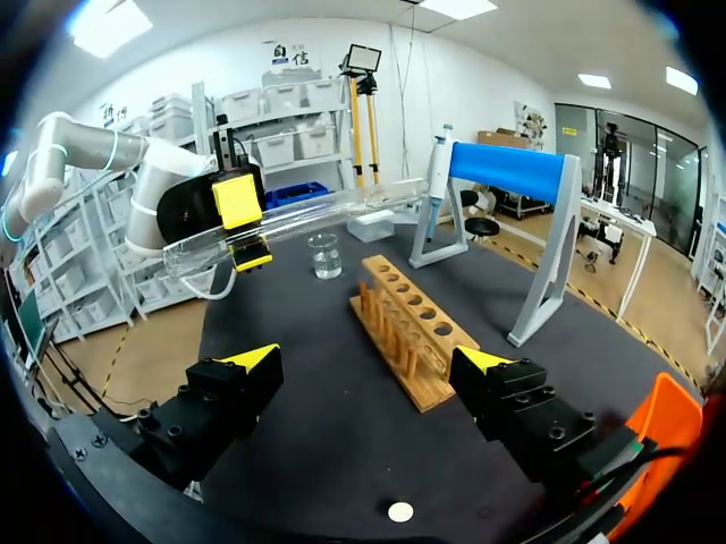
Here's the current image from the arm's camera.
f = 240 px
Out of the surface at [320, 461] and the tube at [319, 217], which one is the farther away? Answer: The surface at [320, 461] is further.
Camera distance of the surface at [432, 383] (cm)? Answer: 25.7 cm or so.
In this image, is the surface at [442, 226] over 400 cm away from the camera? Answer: No.
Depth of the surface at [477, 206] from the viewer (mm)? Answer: It's roughly 2280 mm from the lens.
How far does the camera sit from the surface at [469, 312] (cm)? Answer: The depth is 38.1 cm.
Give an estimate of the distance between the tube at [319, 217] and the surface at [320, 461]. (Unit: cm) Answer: About 24.8 cm apart.
